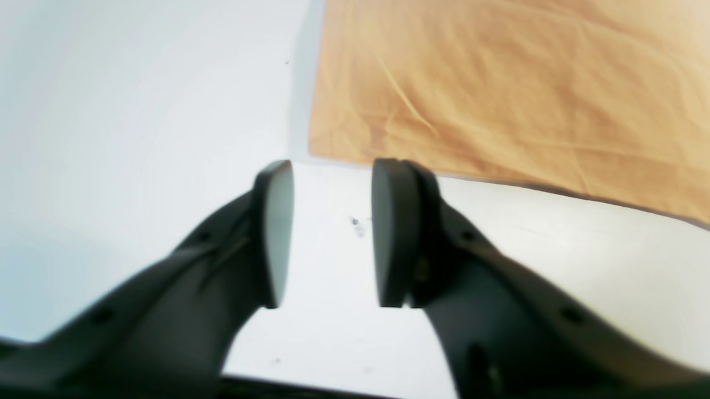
- How far into the scene is the point at 516,2, counting from the camera? Give it in cm.
- Depth: 26.8 cm.
- Tell me which of the point at 531,37 and the point at 151,31 is more distant from the lens.
- The point at 531,37 is more distant.
- The point at 494,235 — depth? Give it in cm.
- Around 22.9 cm.
- What distance is there between the point at 516,2 and the point at 494,235? Give it in cm.
- Roughly 18.1 cm in a straight line.
